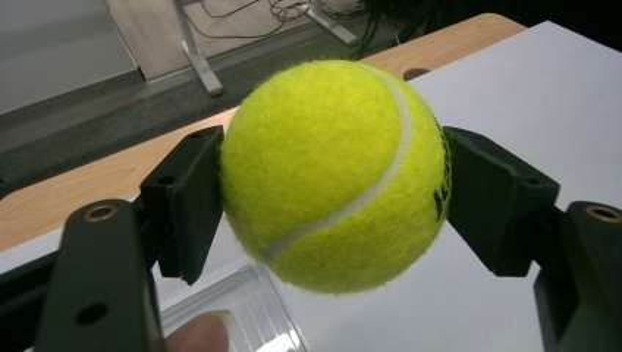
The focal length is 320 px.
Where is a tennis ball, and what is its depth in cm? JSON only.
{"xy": [333, 176], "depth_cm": 7.8}
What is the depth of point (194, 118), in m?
1.454
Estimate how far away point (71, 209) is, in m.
0.348
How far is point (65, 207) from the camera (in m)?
0.349
